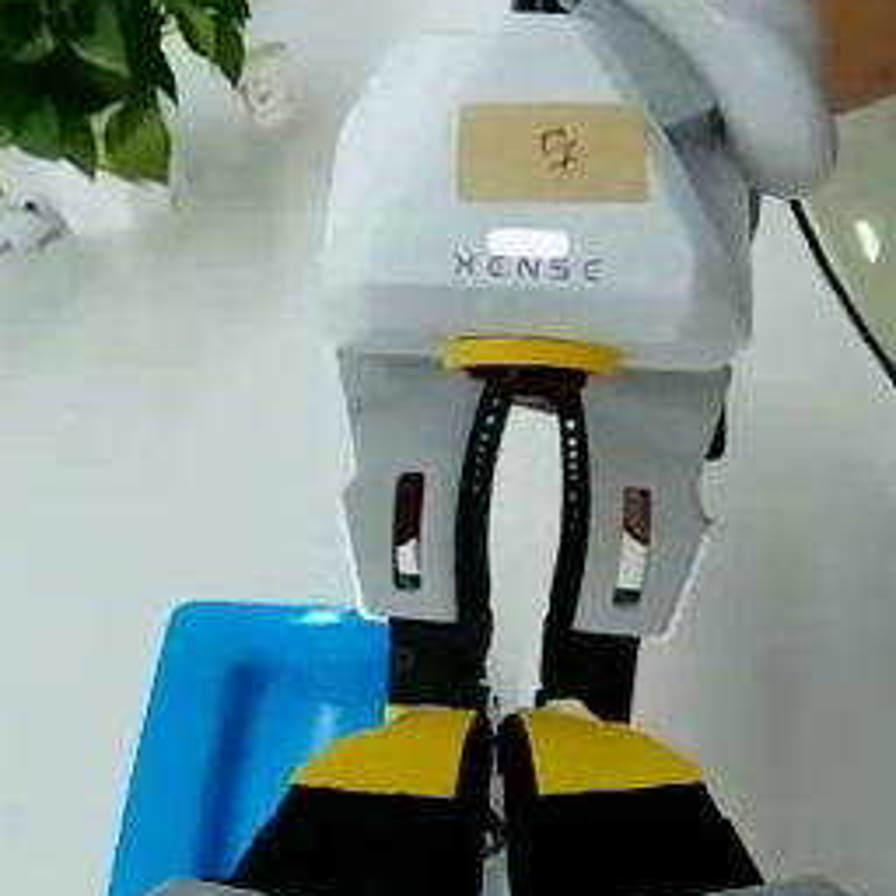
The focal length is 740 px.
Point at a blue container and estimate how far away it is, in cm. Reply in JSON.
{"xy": [260, 680], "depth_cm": 31.5}
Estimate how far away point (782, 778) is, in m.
0.257
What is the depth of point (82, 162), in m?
0.500
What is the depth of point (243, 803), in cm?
27.0
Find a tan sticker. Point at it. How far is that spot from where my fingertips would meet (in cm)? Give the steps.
Where the fingertips would meet: pixel (513, 725), depth ≈ 11.6 cm
Tan sticker: pixel (540, 155), depth ≈ 9.4 cm
Forward = object depth - fingertip depth = 9.4 - 11.6 = -2.2 cm
Right of the fingertips ≈ 0.3 cm
Down from the fingertips ≈ -8.8 cm
Distance = √(forward² + right² + down²) = √((-2.2)² + 0.3² + (-8.8)²) = 9.1 cm
